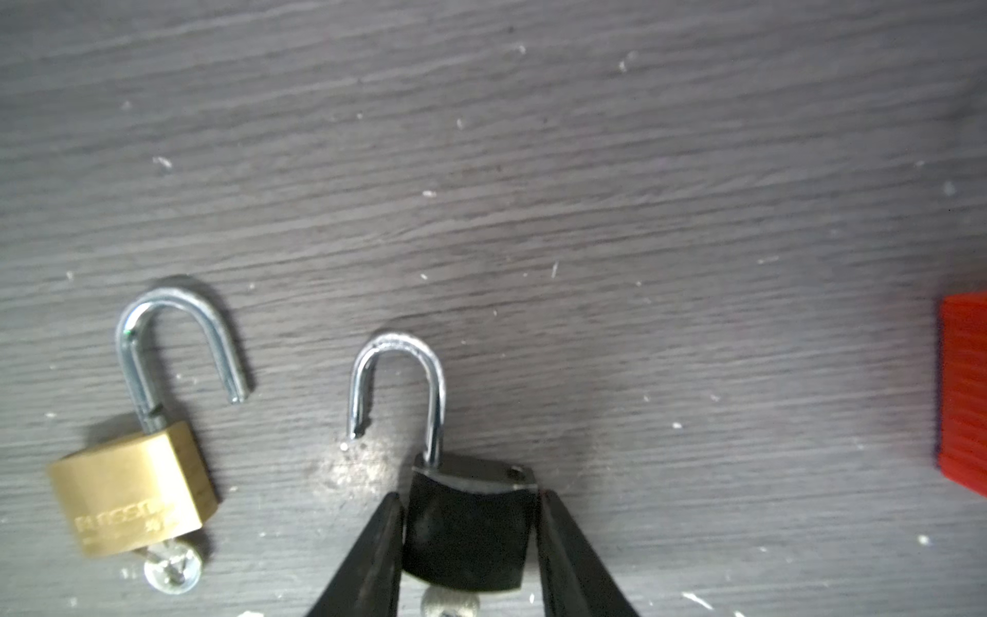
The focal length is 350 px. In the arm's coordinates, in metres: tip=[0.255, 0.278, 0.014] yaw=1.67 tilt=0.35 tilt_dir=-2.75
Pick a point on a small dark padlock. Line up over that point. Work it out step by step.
Small dark padlock: at (474, 497)
Spot straight below the gripper: (467, 510)
Gap right in the picture ≈ 0.002 m
Gap up in the picture ≈ 0.010 m
Picture right, in the arm's axes = (cos(yaw), sin(yaw)) = (cos(1.67), sin(1.67)) = (-0.099, 0.995)
Picture up, in the arm's axes = (-sin(yaw), cos(yaw)) = (-0.995, -0.099)
Move = gap right * picture right + gap up * picture up = 0.002 * (-0.099, 0.995) + 0.010 * (-0.995, -0.099) = (-0.010, 0.001) m
Target = tip + move = (0.255, 0.278) + (-0.010, 0.001) = (0.245, 0.279) m
Length of the move = sqrt((-0.010)^2 + 0.001^2) = 0.010 m
Lined up before moving (within 0.02 m)? 0.010 < 0.02, so yes
